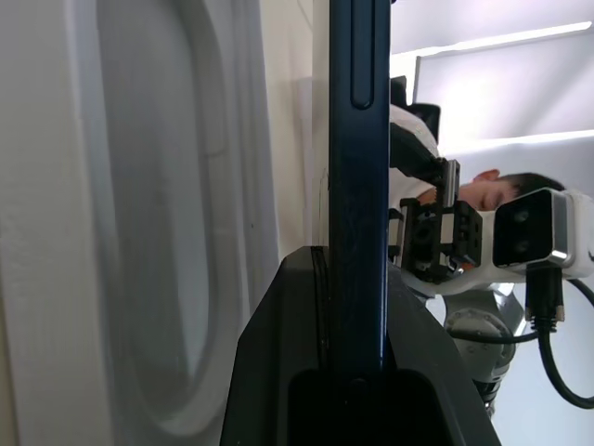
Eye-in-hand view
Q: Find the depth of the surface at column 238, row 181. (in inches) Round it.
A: 6 in
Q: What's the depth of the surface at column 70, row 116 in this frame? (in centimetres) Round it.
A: 7 cm
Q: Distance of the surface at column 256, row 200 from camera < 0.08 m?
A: No
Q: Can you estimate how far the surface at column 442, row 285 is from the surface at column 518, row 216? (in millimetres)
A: 63 mm
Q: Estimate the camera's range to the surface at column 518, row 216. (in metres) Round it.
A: 0.21 m
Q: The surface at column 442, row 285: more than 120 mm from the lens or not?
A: Yes
